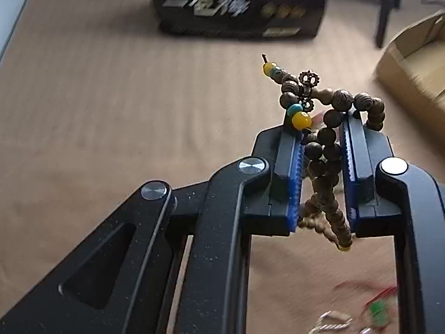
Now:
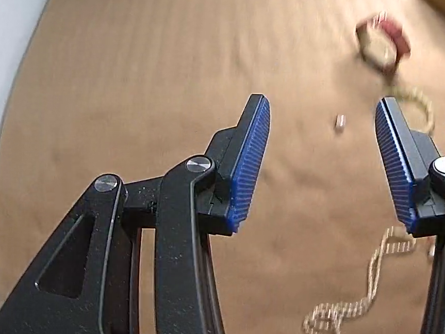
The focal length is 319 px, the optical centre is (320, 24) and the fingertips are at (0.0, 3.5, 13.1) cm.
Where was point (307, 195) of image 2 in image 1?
[252, 276]
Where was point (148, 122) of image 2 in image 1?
[103, 192]
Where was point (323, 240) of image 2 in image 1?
[264, 316]
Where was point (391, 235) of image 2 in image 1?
[327, 316]
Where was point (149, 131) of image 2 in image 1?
[104, 201]
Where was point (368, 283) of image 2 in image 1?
out of view
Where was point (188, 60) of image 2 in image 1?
[143, 132]
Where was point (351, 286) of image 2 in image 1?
out of view
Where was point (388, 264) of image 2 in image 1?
out of view
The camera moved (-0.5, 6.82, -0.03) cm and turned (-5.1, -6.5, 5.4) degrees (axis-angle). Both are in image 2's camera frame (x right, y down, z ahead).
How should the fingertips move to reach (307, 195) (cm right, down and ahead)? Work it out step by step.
Same point in image 1: (252, 276)
Lens distortion: too large to triangulate
Depth by eye ≈ 24.0 cm
Right of the camera ≈ -1.1 cm
Down from the camera ≈ 14.3 cm
From the fingertips = (right, down, depth) - fingertips = (-1.1, 14.3, 24.0) - (0.0, 3.5, 13.1) = (-1.1, 10.8, 10.9) cm
Between the fingers? no
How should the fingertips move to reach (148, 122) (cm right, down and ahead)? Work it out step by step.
Same point in image 1: (103, 192)
Lens distortion: too large to triangulate
Depth by eye ≈ 27.0 cm
Right of the camera ≈ -16.9 cm
Down from the camera ≈ 9.6 cm
From the fingertips = (right, down, depth) - fingertips = (-16.9, 9.6, 27.0) - (0.0, 3.5, 13.1) = (-16.9, 6.1, 13.9) cm
Between the fingers? no
